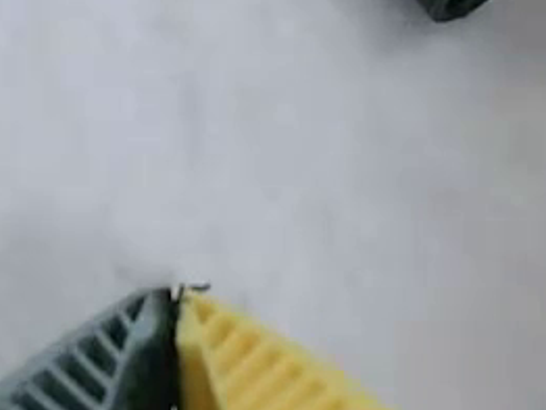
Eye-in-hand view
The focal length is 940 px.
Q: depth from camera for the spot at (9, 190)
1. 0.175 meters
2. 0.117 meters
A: 1. 0.175 meters
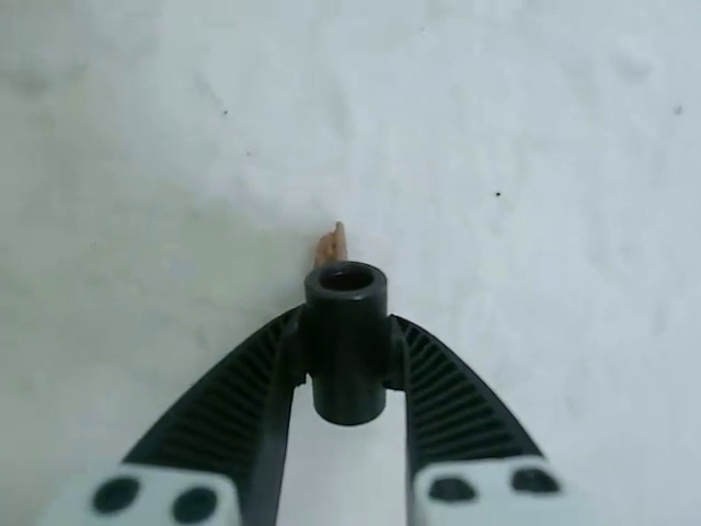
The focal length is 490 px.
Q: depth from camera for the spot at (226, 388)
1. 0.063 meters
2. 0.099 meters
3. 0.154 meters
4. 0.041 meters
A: 2. 0.099 meters
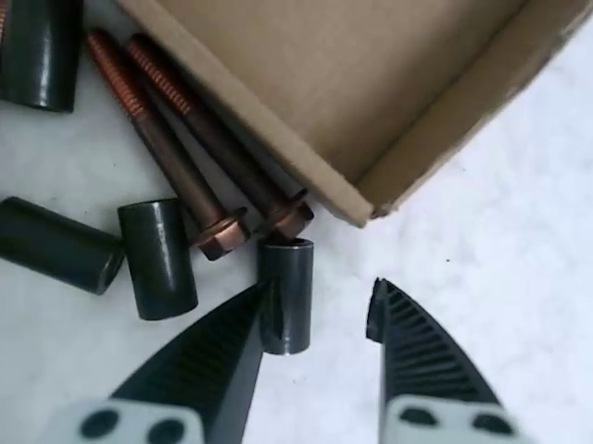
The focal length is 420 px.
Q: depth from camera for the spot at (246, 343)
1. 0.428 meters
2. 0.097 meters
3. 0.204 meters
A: 2. 0.097 meters
